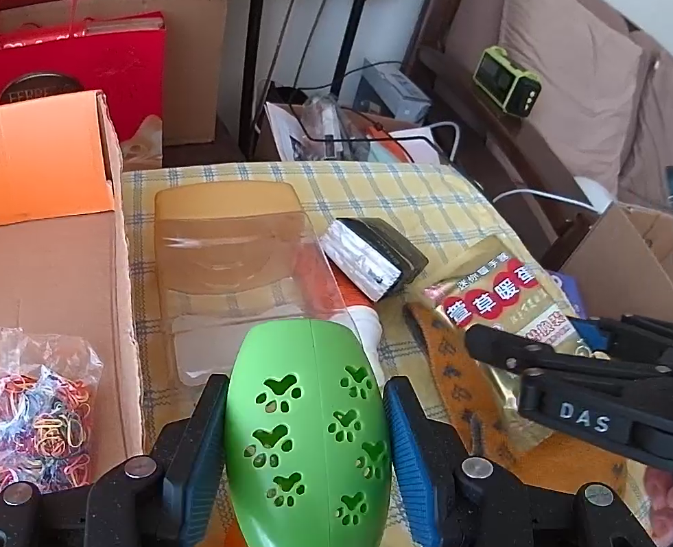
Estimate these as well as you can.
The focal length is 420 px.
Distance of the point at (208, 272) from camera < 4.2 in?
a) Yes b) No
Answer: b
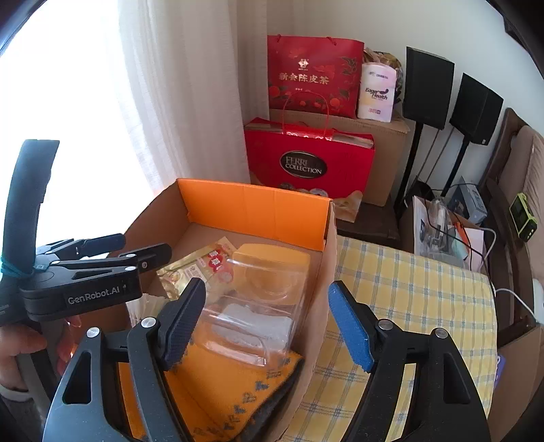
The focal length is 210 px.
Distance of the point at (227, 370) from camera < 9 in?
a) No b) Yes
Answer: b
